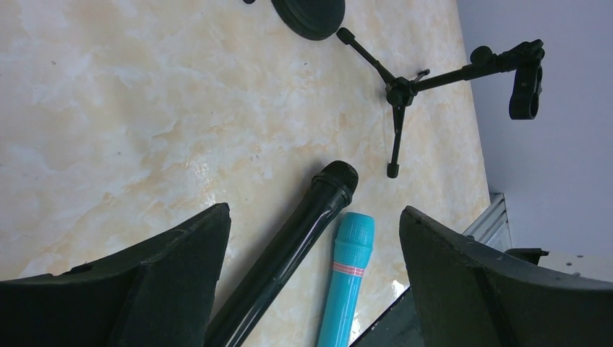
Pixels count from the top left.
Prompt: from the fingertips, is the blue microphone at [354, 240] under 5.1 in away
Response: nope

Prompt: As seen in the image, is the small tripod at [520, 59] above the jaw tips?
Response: yep

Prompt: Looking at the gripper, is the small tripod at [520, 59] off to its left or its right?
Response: right

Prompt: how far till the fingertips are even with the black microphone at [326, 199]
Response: roughly 11.0 cm

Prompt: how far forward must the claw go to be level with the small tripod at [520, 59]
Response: roughly 22.0 cm

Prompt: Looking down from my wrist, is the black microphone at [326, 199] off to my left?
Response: nope

